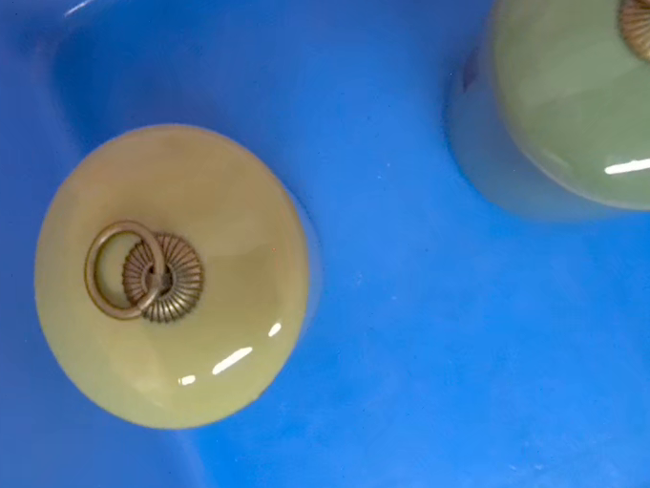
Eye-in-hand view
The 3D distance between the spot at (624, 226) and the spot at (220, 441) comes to 17.6cm.
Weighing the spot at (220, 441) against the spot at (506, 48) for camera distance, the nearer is the spot at (506, 48).
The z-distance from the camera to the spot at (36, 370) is 18.9cm.
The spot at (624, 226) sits 25.9cm from the camera.
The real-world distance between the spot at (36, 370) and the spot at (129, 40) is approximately 14.2cm.
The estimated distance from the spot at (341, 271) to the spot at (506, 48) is 11.1cm.
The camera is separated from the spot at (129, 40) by 26.7cm.
